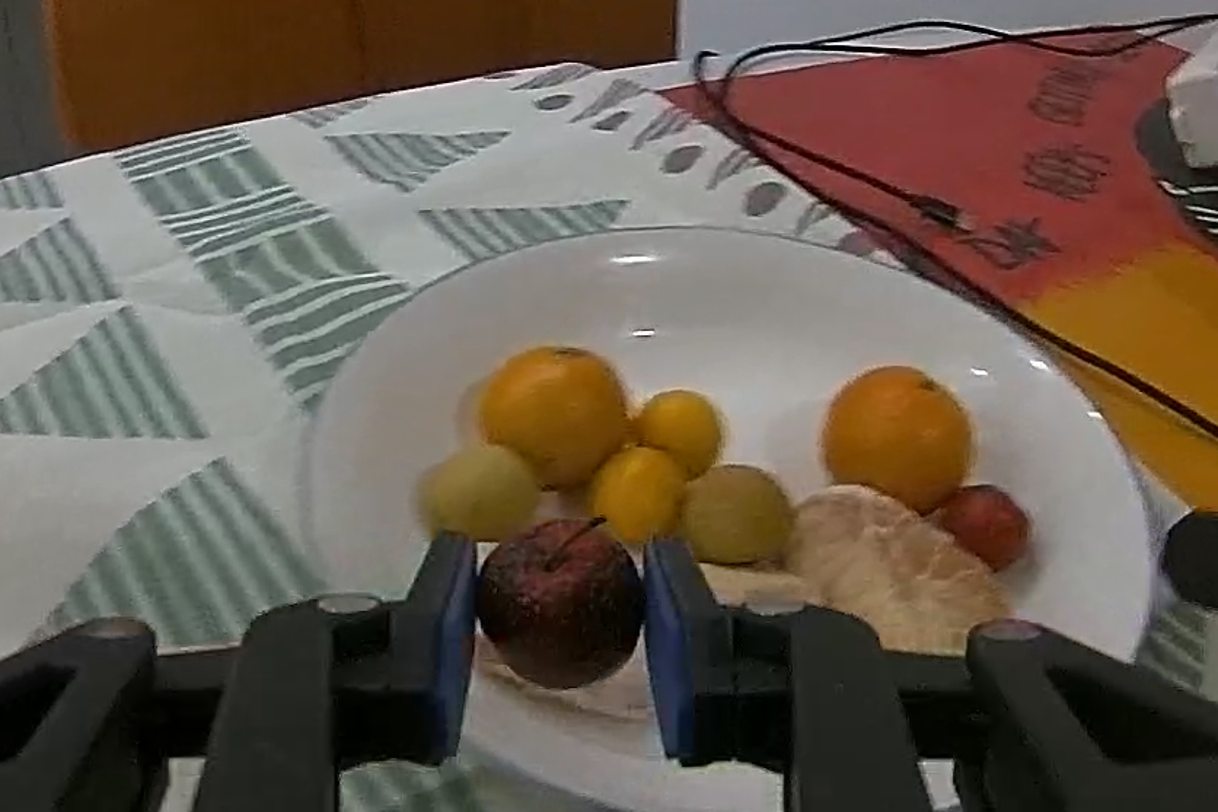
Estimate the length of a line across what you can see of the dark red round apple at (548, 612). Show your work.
Physical span ≈ 2.0 cm
Opposite edges: (491, 642), (635, 567)
Apparent span = sqrt((635 - 491)^2 + (642 - 567)^2) = 162 px
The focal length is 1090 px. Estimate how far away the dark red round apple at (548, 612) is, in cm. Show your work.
Distance = focal length * physical span / apparent span = 1090 * 2.0 / 162 = 13.5 cm
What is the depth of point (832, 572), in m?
0.248
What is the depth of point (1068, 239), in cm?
44.0
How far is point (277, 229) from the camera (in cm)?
38.3
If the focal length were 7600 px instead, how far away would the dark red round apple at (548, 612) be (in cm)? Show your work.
Distance = focal length * physical span / apparent span = 7600 * 2.0 / 162 = 93.8 cm
